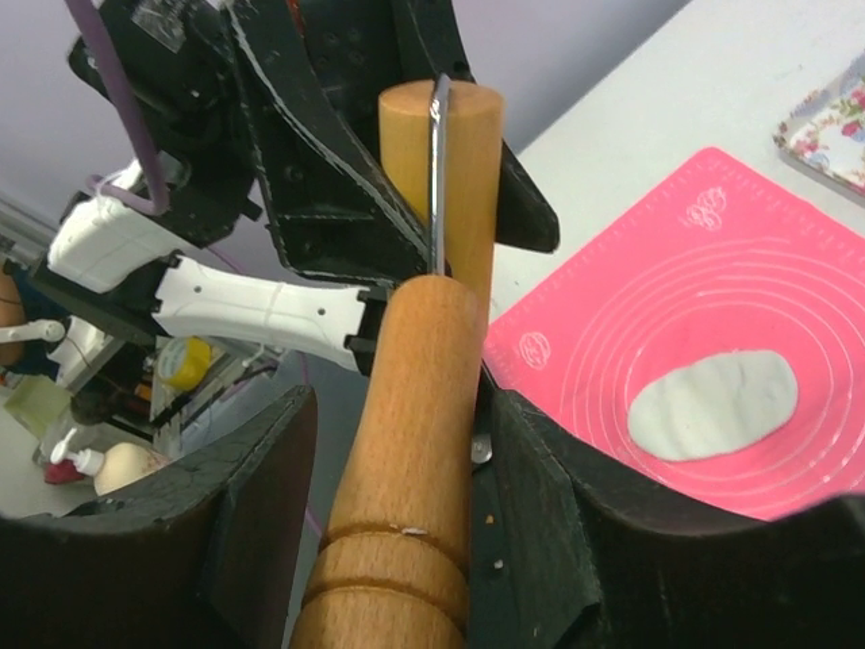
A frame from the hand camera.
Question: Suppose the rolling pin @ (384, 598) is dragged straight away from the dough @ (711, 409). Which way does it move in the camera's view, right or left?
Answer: left

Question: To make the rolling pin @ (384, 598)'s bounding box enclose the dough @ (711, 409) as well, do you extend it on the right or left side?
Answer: right

